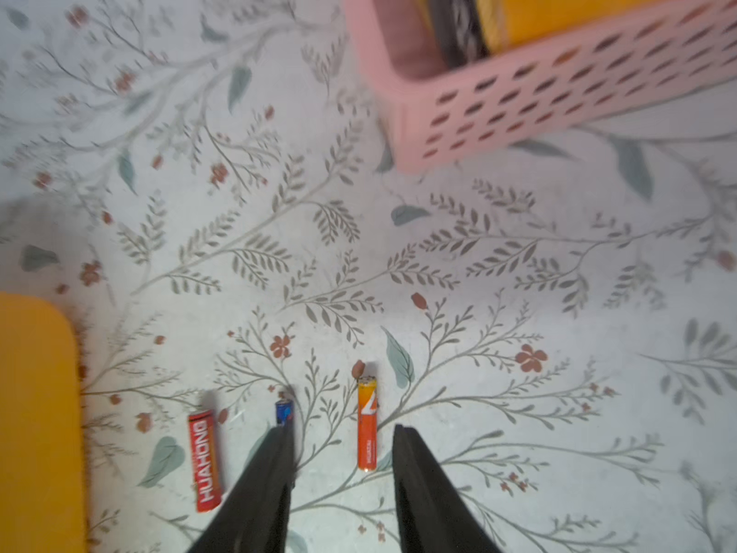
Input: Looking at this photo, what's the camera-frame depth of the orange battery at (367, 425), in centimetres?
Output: About 16.6 centimetres
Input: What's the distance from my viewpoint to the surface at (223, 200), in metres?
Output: About 0.196 metres
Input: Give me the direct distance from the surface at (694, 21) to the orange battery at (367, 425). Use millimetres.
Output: About 205 millimetres
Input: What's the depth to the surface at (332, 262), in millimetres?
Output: About 187 millimetres
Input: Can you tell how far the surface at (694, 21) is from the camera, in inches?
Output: About 4.8 inches
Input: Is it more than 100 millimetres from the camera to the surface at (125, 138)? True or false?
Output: True
